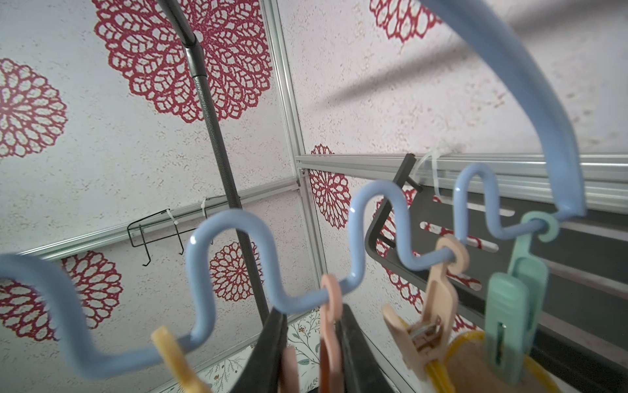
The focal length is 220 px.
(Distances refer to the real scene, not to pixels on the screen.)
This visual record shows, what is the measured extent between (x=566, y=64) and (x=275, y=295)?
0.248m

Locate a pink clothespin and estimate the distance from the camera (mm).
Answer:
[331, 299], 85 mm

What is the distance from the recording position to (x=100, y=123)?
47.6cm

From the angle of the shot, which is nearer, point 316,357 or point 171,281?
point 316,357

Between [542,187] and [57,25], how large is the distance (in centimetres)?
78.5

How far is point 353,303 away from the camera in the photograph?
1.996 feet

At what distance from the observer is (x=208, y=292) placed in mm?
84

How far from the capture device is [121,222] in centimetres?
51.5

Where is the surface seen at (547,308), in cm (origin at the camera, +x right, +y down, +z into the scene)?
(15.8, 7.2, 14.6)

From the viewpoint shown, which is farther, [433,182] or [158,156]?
[158,156]

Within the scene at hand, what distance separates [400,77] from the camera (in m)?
0.289

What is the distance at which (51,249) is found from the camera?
46.0 cm

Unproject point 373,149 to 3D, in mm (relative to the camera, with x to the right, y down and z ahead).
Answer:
(106, -68, 373)

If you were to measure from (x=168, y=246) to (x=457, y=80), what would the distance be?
0.659 m

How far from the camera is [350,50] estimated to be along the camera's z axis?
36.0cm

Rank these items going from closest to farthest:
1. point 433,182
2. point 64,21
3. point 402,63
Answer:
point 433,182 < point 402,63 < point 64,21

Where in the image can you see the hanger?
(560, 143)

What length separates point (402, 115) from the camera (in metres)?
0.302

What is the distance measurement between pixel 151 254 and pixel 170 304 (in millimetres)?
141
